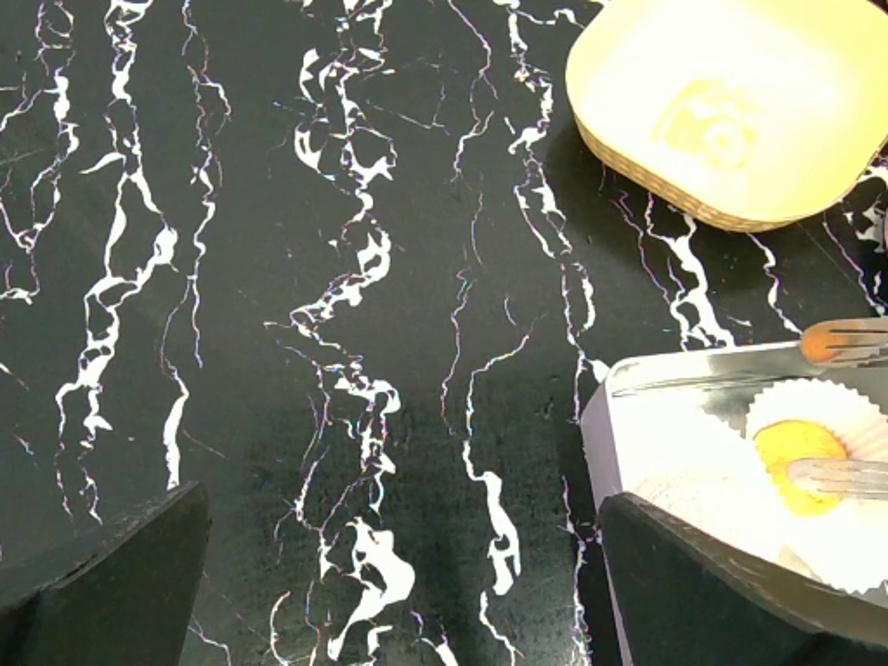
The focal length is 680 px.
You're trying to reach the scalloped orange cookie. Move left or right?

right

How far must you still advance to be level with the scalloped orange cookie? In mm, please.

96

